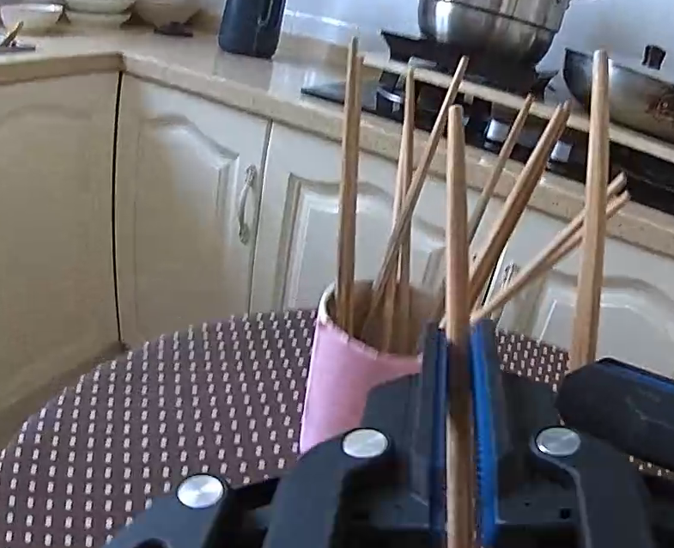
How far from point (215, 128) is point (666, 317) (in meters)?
0.817

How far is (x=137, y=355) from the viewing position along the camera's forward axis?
39.7 centimetres

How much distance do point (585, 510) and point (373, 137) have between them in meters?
0.742

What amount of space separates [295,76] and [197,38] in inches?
20.68

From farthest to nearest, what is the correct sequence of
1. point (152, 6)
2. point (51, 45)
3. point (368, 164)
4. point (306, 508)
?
1. point (152, 6)
2. point (51, 45)
3. point (368, 164)
4. point (306, 508)

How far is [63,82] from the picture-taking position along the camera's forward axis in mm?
885

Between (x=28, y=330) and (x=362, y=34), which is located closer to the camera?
(x=28, y=330)

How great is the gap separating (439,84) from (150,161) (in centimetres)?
60.7

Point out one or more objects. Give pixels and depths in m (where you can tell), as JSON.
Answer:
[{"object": "wok", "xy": [654, 104], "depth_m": 0.708}, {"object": "gas stove", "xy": [473, 94]}, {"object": "brown dotted table", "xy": [148, 420], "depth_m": 0.346}, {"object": "counter", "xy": [243, 69]}]

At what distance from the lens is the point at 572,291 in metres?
0.713

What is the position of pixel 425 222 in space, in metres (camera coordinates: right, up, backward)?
(0.131, 0.077, -0.776)

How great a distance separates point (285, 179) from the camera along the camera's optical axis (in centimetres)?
87.6

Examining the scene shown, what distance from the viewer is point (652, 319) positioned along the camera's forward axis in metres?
0.679

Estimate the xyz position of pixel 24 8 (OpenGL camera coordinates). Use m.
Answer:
(-0.840, 0.613, -1.049)

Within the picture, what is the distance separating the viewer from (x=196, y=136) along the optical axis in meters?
0.952

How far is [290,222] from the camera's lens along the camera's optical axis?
0.906 meters

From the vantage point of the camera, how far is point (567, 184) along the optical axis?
703mm

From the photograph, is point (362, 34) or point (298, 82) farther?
point (362, 34)
